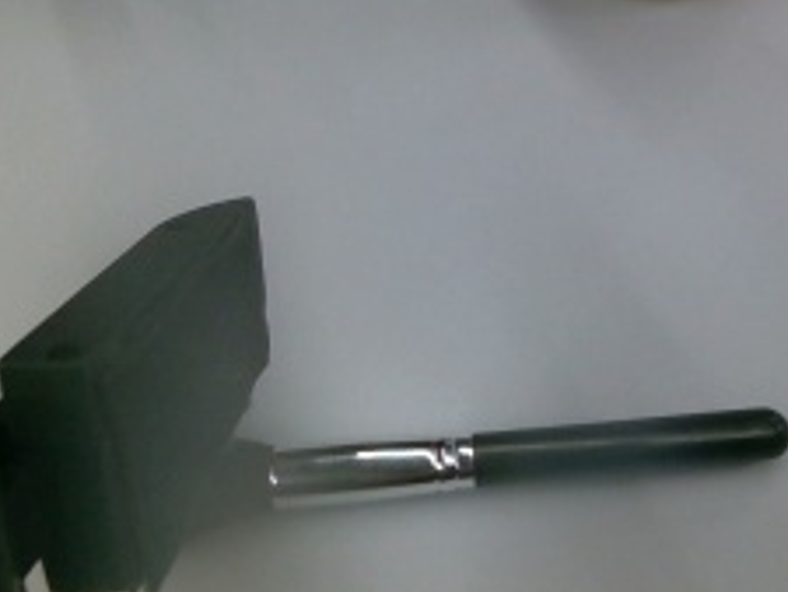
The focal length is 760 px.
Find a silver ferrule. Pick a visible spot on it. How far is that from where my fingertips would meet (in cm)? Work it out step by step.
Where the fingertips would meet: at (563, 232), depth ≈ 11.2 cm
Silver ferrule: at (365, 471), depth ≈ 17.2 cm
Ahead = object depth − fingertip depth = 17.2 − 11.2 = 6.0 cm
Right of the fingertips ≈ -4.0 cm
Down from the fingertips ≈ 5.8 cm
Distance = √(ahead² + right² + down²) = √(6.0² + (-4.0)² + 5.8²) = 9.3 cm
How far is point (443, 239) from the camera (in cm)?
21.3
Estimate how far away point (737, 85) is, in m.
0.240
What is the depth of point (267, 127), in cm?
23.6
